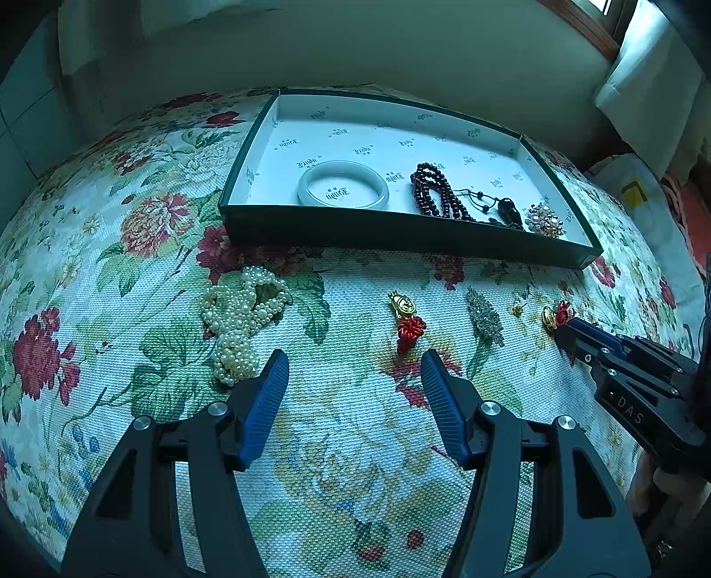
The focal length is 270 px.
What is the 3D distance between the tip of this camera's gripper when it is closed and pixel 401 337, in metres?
0.026

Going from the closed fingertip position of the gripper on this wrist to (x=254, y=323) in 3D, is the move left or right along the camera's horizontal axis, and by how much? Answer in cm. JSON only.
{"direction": "left", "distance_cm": 5.3}

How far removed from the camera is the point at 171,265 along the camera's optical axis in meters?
0.151

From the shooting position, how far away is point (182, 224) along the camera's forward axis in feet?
0.555

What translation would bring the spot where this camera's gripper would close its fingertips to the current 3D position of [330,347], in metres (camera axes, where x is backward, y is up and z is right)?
(-0.011, 0.003, -0.013)

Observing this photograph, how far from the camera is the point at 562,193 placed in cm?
23.8

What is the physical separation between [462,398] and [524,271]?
0.538ft

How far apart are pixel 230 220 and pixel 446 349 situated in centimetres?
14.6

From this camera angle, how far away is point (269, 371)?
9.9 centimetres

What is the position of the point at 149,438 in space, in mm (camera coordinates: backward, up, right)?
(-55, -45, -61)

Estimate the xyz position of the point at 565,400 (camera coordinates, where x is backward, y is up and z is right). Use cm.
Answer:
(-14.0, -8.1, 15.1)

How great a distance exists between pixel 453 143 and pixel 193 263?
0.311 metres

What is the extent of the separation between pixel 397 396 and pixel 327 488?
0.059 metres

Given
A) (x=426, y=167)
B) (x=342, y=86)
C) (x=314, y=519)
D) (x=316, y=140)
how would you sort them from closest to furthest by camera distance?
(x=314, y=519) → (x=426, y=167) → (x=316, y=140) → (x=342, y=86)

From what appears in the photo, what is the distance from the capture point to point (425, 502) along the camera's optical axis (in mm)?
103

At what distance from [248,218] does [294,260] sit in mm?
39

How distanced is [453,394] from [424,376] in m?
0.030

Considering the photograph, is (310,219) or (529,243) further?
(529,243)

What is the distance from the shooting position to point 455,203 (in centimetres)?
20.4

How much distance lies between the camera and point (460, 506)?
0.334ft

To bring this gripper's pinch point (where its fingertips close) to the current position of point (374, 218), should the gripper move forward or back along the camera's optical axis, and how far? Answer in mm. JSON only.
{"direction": "forward", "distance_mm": 22}

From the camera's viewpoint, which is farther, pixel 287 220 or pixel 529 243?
pixel 529 243

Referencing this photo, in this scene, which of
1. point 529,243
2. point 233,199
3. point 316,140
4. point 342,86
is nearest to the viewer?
point 233,199

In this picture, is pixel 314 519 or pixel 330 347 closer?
pixel 314 519

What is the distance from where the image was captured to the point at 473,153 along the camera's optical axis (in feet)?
0.941

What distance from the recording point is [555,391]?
0.469 feet

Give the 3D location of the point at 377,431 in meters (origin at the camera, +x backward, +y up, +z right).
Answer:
(-0.122, -0.071, 0.011)
